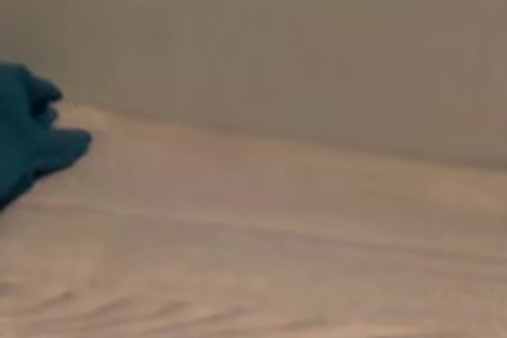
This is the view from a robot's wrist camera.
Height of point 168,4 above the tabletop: 0.101 meters
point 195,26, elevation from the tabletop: 0.087 meters
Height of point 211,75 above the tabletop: 0.047 meters
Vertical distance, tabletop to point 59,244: 0.000 meters
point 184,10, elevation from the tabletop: 0.098 meters
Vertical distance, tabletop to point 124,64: 0.044 meters
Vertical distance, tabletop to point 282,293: 0.000 meters
